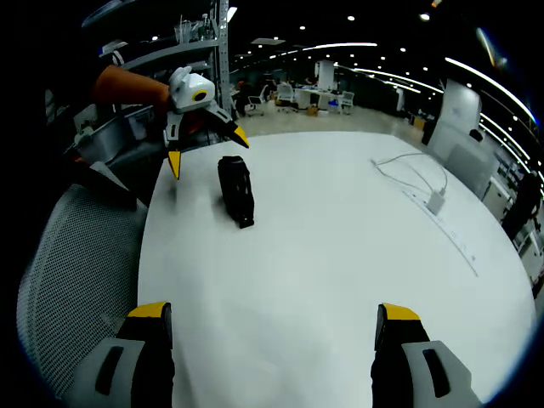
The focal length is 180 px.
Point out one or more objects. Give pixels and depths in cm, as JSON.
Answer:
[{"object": "tape measure", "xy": [235, 189], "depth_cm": 26.4}]

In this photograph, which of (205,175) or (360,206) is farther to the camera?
(205,175)

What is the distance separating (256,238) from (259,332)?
0.13 m

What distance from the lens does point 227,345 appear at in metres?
0.15

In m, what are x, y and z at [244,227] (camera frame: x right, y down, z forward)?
(-0.043, 0.018, 0.263)

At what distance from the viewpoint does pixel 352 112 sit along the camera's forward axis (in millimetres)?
4003

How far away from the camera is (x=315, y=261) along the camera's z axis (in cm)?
22.2

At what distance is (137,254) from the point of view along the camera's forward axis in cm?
25.7

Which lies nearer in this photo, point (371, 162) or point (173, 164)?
point (173, 164)

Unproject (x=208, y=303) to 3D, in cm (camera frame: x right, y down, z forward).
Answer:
(-7.4, 10.2, 18.1)

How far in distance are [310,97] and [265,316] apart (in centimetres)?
466.6

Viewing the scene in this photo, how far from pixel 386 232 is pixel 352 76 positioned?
5.73m

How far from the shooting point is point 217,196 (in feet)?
1.04

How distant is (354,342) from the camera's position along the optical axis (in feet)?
0.47

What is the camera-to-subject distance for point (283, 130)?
280.7cm

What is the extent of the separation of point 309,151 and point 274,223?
26.6 centimetres

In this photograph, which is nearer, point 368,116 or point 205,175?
point 205,175

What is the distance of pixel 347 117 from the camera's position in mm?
3630
